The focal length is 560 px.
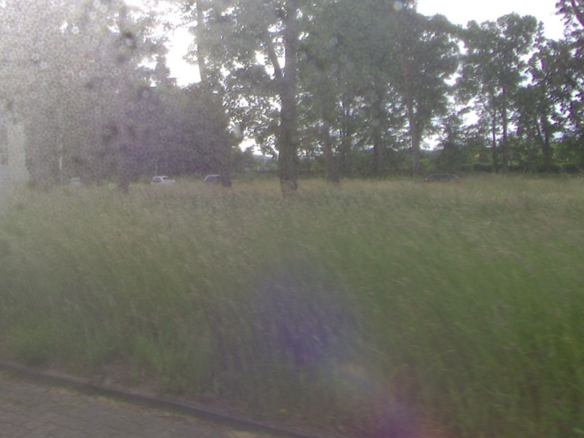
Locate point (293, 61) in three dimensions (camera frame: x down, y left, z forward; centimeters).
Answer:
(-509, -3, 1901)

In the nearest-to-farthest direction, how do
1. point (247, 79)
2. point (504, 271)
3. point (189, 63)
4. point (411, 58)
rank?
point (504, 271)
point (247, 79)
point (189, 63)
point (411, 58)

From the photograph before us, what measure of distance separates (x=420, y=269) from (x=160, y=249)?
218cm

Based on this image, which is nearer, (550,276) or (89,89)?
(550,276)

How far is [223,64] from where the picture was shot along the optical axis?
20.9m

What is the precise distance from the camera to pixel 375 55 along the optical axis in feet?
61.1

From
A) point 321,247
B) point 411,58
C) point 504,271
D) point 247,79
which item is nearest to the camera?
point 504,271

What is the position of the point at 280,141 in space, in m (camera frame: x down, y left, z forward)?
(-2.86, 0.48, 21.67)

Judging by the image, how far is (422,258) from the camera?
421cm

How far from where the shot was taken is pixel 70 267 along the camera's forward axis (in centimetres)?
486

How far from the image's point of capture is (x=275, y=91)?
19369 millimetres

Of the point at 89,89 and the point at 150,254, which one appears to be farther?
the point at 89,89

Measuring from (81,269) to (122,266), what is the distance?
50cm

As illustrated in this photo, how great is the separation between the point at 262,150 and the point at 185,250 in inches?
706

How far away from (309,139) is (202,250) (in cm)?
4757

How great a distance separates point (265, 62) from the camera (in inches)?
750

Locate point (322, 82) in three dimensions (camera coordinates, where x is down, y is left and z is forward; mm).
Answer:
(-4587, -1046, 19993)

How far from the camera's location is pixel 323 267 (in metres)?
4.46

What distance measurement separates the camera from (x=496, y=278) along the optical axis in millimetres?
4371

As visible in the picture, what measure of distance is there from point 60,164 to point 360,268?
23.9 meters

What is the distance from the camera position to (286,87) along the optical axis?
19.1 m

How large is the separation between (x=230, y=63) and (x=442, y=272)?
668 inches
